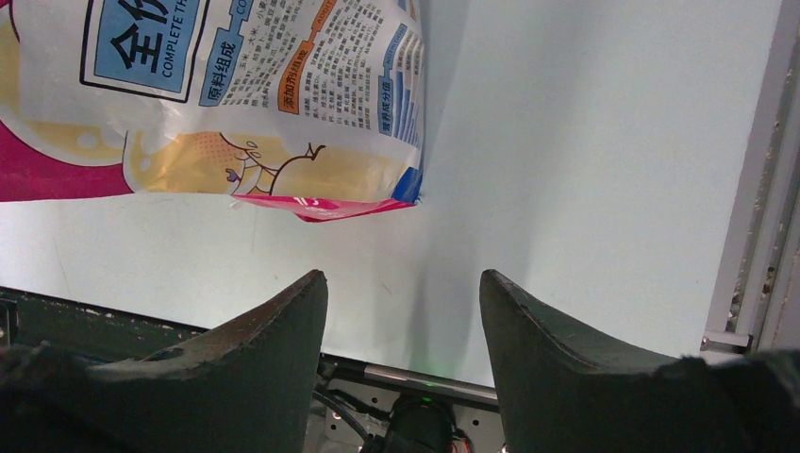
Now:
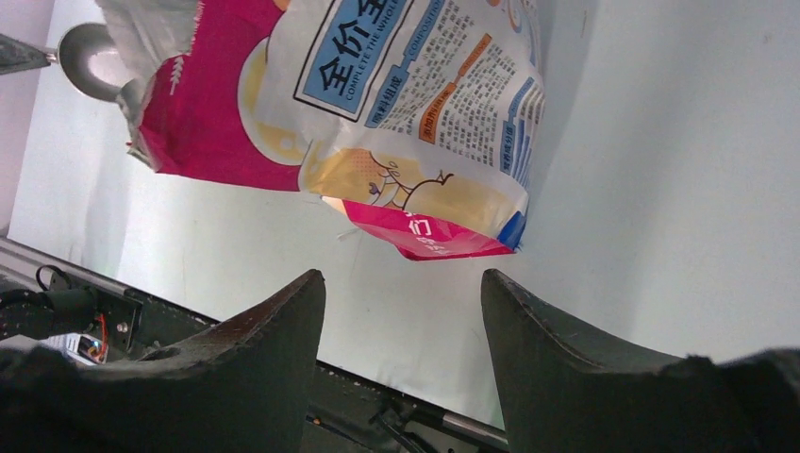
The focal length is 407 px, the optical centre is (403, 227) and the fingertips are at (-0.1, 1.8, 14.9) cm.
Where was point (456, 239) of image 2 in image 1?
[345, 206]
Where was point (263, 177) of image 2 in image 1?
[67, 186]
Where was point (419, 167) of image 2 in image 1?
[283, 143]
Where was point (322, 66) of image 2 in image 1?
[114, 38]
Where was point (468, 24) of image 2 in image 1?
out of view
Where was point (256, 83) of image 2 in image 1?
[10, 70]
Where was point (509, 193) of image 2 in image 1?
[394, 154]
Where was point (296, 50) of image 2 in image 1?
[64, 20]
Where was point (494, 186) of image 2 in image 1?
[374, 151]
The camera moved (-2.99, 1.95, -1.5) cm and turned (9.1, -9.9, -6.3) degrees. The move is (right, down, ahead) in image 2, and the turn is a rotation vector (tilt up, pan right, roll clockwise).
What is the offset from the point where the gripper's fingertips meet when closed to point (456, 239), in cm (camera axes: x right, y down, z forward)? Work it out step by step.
Same point in image 1: (345, 206)
Lens distortion: small
With the camera's turn undone = (345, 206) rotated by (-9.1, 9.9, 6.3) degrees = (415, 268)
Shift in x = 415 − 456 = -41 px
Pixels from centre = 415 − 403 = 12 px
Depth = (focal length × move right − pixels from centre × move ahead) ÷ shift = (407 × (-2.99) − 12 × (-1.5)) ÷ (-41) = (-1216.93 − (-18)) ÷ (-41) = -1198.93 ÷ (-41) = 29.2 cm
Right of the camera = (x − centre x) × depth ÷ focal length = (456 − 403) × 29.2 ÷ 407 = 3.8 cm
Down from the camera = (y − centre y) × depth ÷ focal length = (239 − 227) × 29.2 ÷ 407 = 0.9 cm
From the fingertips = (right, down, depth) − fingertips = (3.8, 0.9, 29.2) − (-0.1, 1.8, 14.9) = (3.9, -0.9, 14.3) cm
Would the fingertips close on that exact spot? no
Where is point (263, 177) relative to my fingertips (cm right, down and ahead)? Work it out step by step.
Same point in image 1: (67, 186)
Lens distortion: small
With the camera's turn undone = (67, 186) rotated by (-9.1, 9.9, 6.3) degrees = (176, 223)
Shift in x = 176 − 263 = -87 px
Pixels from centre = 176 − 403 = -227 px
Depth = (focal length × move right − pixels from centre × move ahead) ÷ shift = (407 × (-2.99) − (-227) × (-1.5)) ÷ (-87) = (-1216.93 − 340.5) ÷ (-87) = -1557.43 ÷ (-87) = 17.9 cm
Right of the camera = (x − centre x) × depth ÷ focal length = (263 − 403) × 17.9 ÷ 407 = -6.2 cm
Down from the camera = (y − centre y) × depth ÷ focal length = (177 − 227) × 17.9 ÷ 407 = -2.2 cm
From the fingertips = (right, down, depth) − fingertips = (-6.2, -2.2, 17.9) − (-0.1, 1.8, 14.9) = (-6.1, -4.0, 3.0) cm
Would the fingertips close on that exact spot? no
